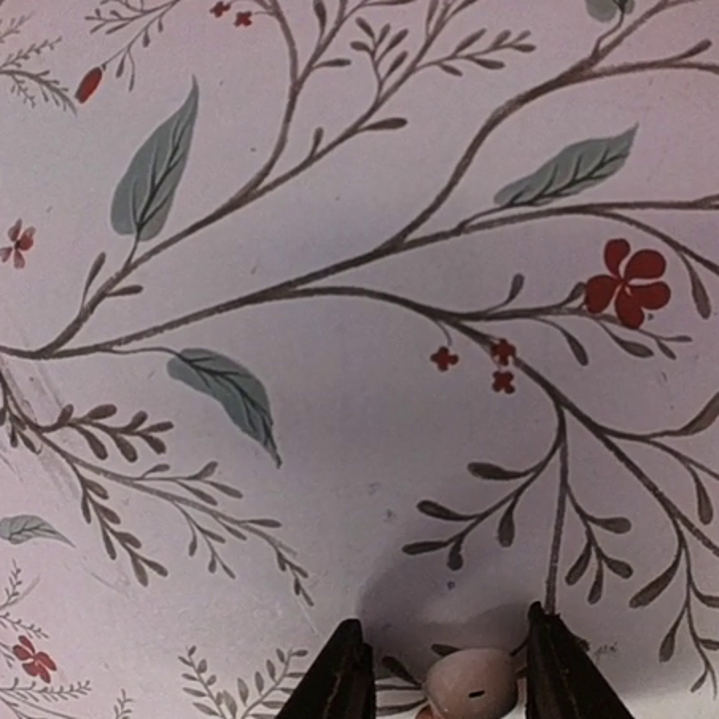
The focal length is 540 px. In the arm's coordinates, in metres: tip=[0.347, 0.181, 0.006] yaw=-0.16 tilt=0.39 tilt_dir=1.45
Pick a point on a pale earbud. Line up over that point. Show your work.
Pale earbud: at (471, 687)
Going straight down, the gripper lands at: (448, 637)
Gap right in the picture ≈ 0.004 m
Gap up in the picture ≈ -0.008 m
Picture right, in the arm's axes = (cos(yaw), sin(yaw)) = (cos(-0.16), sin(-0.16)) = (0.987, -0.159)
Picture up, in the arm's axes = (-sin(yaw), cos(yaw)) = (0.159, 0.987)
Move = gap right × picture right + gap up × picture up = 0.004 × (0.987, -0.159) + (-0.008) × (0.159, 0.987) = (0.003, -0.009) m
New position = tip + move = (0.347, 0.181) + (0.003, -0.009) = (0.350, 0.172) m
Distance to move = √(0.003² + (-0.009)²) = 0.009 m
Lined up before moving (within 0.02 m)? 0.009 < 0.02, so yes
